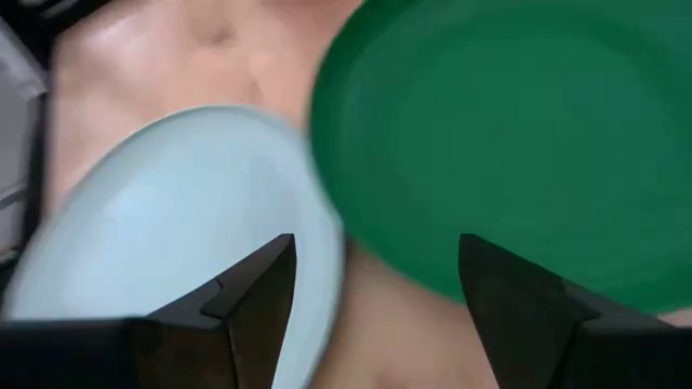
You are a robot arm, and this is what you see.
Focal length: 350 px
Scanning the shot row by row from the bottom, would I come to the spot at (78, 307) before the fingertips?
Yes.

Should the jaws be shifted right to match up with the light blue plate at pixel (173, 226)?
No.

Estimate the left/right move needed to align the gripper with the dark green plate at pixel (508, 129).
8.7 cm to the right.

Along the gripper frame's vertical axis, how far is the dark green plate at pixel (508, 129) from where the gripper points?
1.9 cm up.

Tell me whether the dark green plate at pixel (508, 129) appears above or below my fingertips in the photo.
Above.

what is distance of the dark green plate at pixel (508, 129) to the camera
Approx. 21.2 cm.

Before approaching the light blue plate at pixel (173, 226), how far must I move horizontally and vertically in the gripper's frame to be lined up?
14.6 cm to the left, 6.3 cm down.

